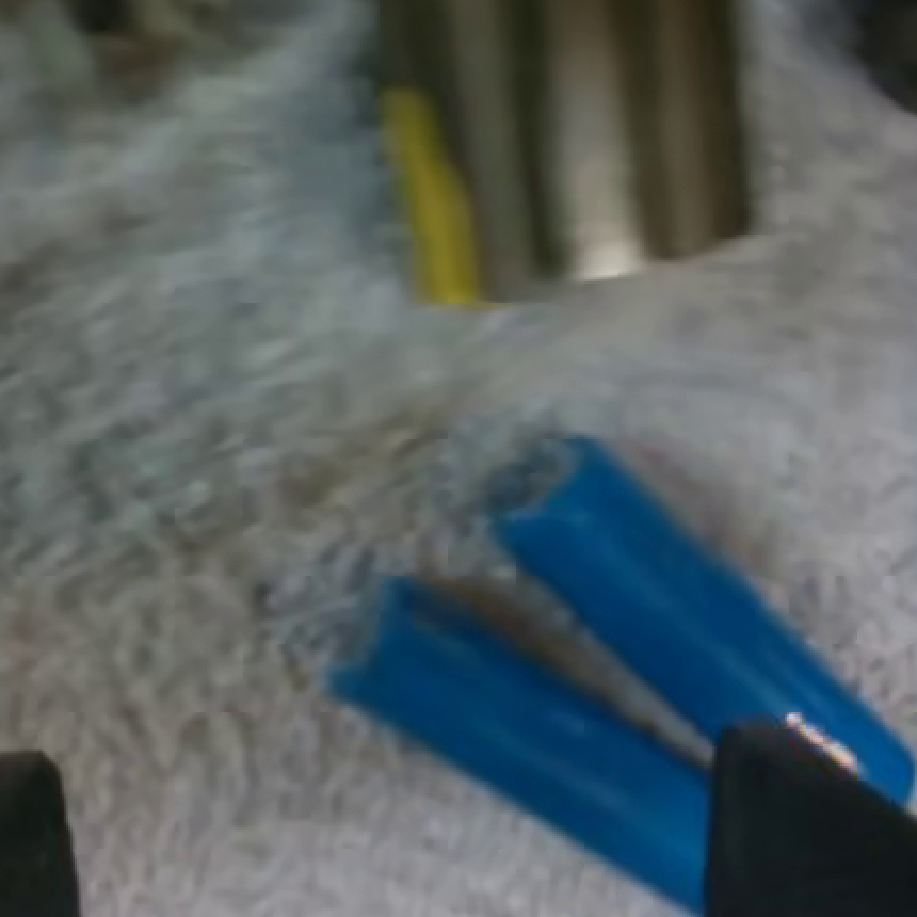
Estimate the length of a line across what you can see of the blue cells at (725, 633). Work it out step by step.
True size ≈ 1.9 cm
Endpoints: (665, 698), (760, 597)
Size in the image = √((760 − 665)² + (698 − 597)²) = 139 px
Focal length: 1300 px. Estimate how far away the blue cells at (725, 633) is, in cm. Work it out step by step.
Distance from the camera = focal length × true size ÷ size in the image = 1300 × 1.9 ÷ 139 = 17.8 cm
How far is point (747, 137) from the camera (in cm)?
13.8
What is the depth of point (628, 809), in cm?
17.8
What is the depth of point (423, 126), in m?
0.136
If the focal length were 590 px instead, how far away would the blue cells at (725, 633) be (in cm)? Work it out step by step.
Distance from the camera = focal length × true size ÷ size in the image = 590 × 1.9 ÷ 139 = 8.1 cm
